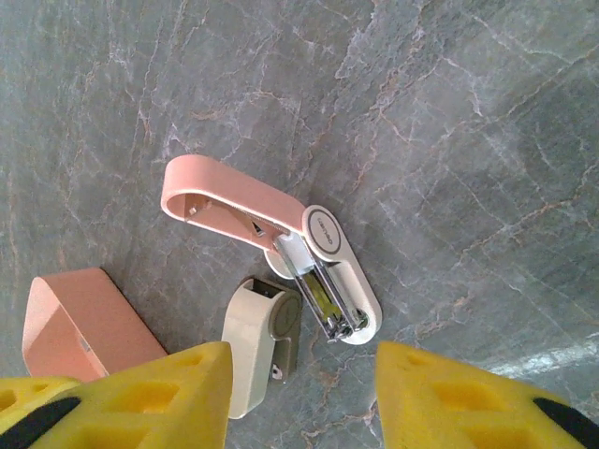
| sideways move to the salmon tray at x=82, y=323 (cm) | 15.3 to the left |
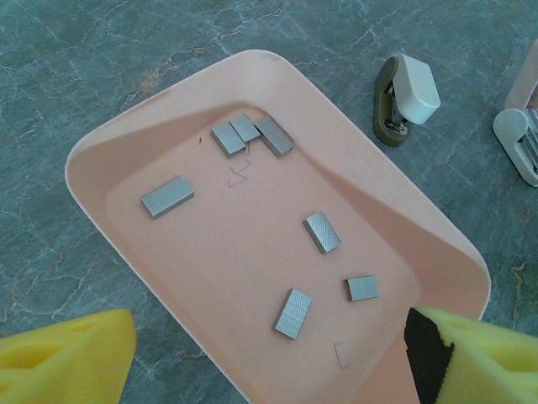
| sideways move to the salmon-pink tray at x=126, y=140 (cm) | 6.8 to the left |
